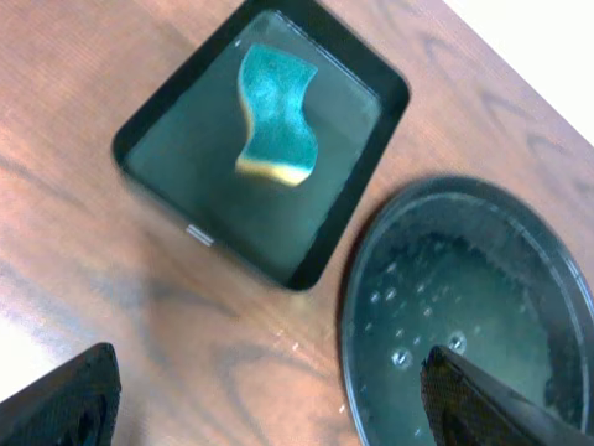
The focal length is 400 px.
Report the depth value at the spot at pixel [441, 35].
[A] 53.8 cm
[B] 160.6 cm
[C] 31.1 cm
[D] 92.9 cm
A
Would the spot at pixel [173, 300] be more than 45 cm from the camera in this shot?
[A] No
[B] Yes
A
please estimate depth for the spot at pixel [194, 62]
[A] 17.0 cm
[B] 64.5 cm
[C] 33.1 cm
C
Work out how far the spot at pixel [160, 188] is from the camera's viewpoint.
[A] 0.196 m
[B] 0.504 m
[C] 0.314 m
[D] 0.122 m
C
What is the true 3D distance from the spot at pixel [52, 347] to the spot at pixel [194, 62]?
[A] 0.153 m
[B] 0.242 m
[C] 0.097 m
B
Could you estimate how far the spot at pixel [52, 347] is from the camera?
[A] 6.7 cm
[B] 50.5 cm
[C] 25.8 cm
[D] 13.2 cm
C
